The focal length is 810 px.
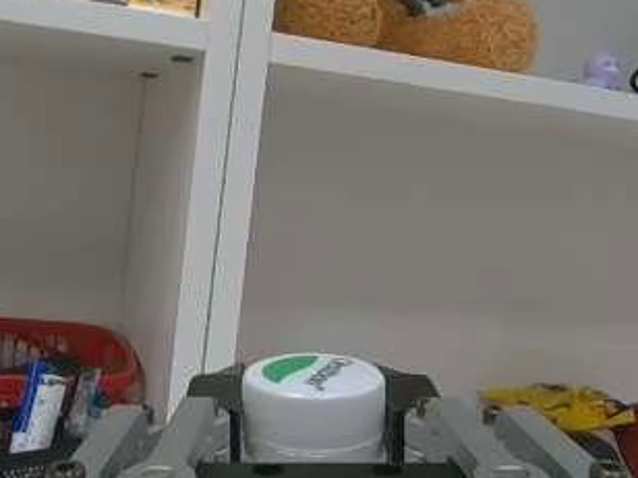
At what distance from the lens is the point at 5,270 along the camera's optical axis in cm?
65.7

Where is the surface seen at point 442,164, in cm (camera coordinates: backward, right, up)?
(-78.7, 11.8, 7.2)

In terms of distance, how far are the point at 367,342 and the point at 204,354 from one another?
32.6 cm

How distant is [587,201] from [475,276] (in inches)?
5.80

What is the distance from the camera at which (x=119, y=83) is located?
67.0cm

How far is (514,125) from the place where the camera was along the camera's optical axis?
72.9 centimetres

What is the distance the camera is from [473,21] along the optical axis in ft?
1.866

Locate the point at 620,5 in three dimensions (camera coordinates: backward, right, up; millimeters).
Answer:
(-841, 309, 241)

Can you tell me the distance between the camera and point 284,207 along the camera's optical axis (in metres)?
0.739

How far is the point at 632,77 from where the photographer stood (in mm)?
803

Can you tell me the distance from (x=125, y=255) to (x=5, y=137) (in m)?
0.140

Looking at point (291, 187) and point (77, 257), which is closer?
point (77, 257)

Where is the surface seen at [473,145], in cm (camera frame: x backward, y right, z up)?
(-79.5, 14.9, 9.1)

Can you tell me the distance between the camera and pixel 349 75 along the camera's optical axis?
50.5 centimetres

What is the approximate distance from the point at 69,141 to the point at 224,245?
25.5cm

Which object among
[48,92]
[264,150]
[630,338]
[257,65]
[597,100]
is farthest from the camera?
[630,338]

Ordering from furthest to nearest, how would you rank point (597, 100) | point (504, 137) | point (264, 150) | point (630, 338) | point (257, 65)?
1. point (630, 338)
2. point (504, 137)
3. point (264, 150)
4. point (597, 100)
5. point (257, 65)

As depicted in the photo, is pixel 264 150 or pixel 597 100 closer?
pixel 597 100

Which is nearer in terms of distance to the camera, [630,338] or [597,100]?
[597,100]

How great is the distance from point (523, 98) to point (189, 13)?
0.223 metres

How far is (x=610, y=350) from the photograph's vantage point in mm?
886

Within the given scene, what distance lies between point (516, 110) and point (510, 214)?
236mm

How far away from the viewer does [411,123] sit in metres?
0.768
